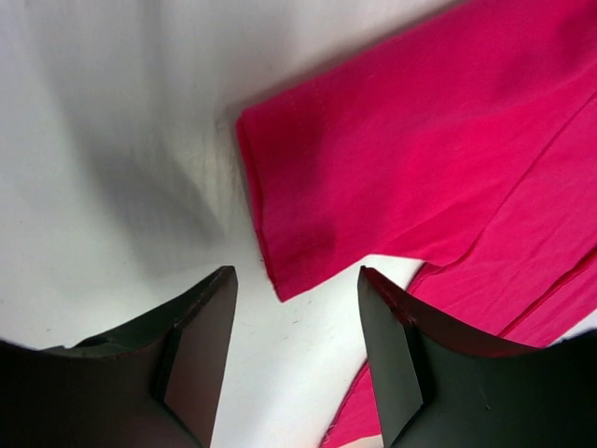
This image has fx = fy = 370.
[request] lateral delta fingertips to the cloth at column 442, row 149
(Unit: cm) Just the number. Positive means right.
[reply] 5.9
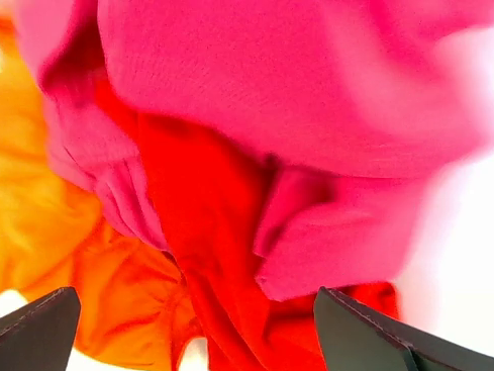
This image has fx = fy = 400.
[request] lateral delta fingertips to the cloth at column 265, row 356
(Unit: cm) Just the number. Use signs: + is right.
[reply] 4.7
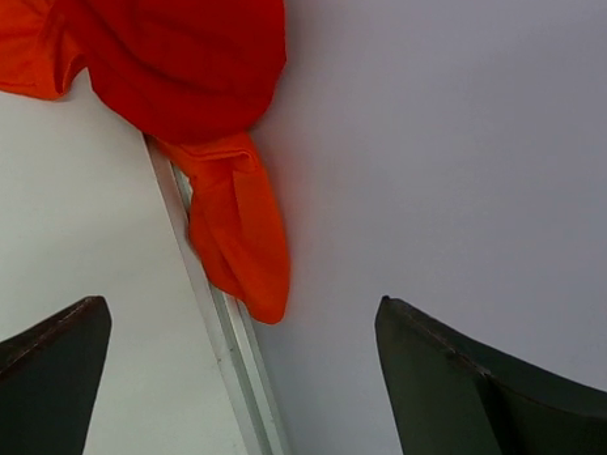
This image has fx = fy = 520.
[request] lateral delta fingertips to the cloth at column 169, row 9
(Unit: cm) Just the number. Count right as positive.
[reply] -3.9
